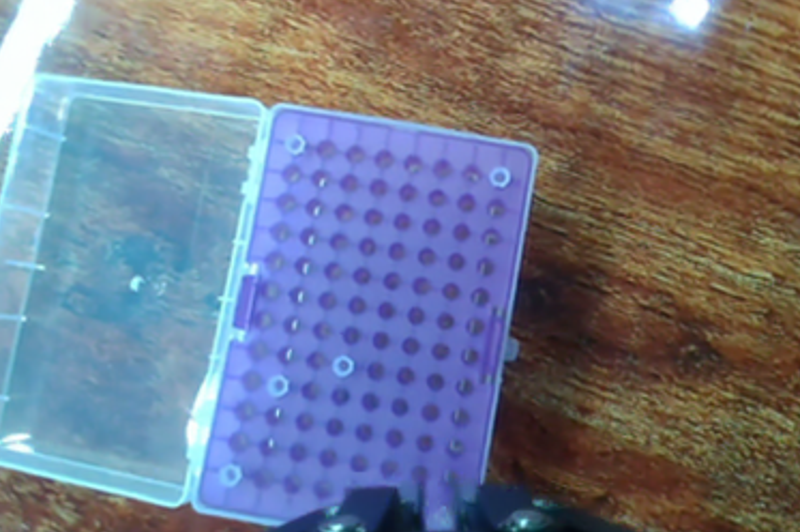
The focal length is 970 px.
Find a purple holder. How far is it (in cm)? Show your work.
Pixel: (372, 286)
Opposite edges: (231, 306), (504, 350)
Size in pixels = √((504 - 231)² + (350 - 306)²) = 277 px
Physical size ≈ 8.1 cm
Depth = focal length × physical size / size in pixels = 970 × 8.1 / 277 = 28.4 cm
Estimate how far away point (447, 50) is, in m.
0.339
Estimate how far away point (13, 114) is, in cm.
34.1
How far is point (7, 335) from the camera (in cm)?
32.7
